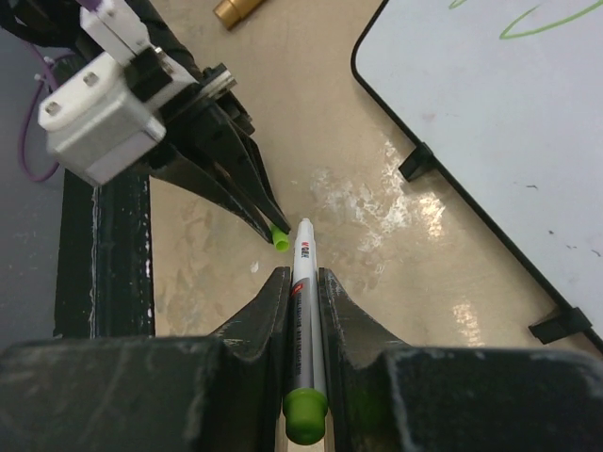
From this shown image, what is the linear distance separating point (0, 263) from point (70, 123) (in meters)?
0.38

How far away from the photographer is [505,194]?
0.25m

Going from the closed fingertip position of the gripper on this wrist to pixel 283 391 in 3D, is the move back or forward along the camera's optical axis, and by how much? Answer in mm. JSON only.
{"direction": "back", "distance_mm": 61}

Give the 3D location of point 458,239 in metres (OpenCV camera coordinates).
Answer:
(0.117, 0.006, 0.289)

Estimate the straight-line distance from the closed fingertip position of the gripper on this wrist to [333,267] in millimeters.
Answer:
164

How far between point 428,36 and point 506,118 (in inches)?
3.66

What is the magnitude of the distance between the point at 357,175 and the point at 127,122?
216 millimetres

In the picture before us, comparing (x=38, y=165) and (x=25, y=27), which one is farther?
(x=38, y=165)

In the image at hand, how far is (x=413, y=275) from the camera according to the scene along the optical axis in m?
0.29

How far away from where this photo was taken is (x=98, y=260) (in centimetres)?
37.9

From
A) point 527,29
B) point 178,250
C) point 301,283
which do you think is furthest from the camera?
point 178,250

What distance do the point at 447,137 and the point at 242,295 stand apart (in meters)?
0.21

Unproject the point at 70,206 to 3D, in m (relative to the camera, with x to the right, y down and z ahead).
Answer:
(-0.268, -0.028, 0.412)

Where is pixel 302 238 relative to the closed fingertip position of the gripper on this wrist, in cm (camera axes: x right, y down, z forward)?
(-0.1, -1.5, 1.5)

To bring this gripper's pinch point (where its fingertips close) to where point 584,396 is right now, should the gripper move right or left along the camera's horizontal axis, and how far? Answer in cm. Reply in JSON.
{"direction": "right", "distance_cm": 2.5}

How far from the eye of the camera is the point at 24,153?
464mm

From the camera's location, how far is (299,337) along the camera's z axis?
10.1cm

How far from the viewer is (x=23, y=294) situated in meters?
0.39

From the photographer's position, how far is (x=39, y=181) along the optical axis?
43.9 centimetres

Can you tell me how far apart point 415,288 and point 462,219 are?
6.6 centimetres

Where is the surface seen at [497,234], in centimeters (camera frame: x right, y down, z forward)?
(13.1, 0.2, 25.6)

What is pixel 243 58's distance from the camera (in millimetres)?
416

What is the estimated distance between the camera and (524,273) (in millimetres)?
268

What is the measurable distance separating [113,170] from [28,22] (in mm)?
111

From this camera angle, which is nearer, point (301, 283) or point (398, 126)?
point (301, 283)

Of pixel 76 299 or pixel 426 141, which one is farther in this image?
pixel 76 299

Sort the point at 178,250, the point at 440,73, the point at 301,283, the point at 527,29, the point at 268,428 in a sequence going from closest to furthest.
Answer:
1. the point at 268,428
2. the point at 301,283
3. the point at 527,29
4. the point at 440,73
5. the point at 178,250
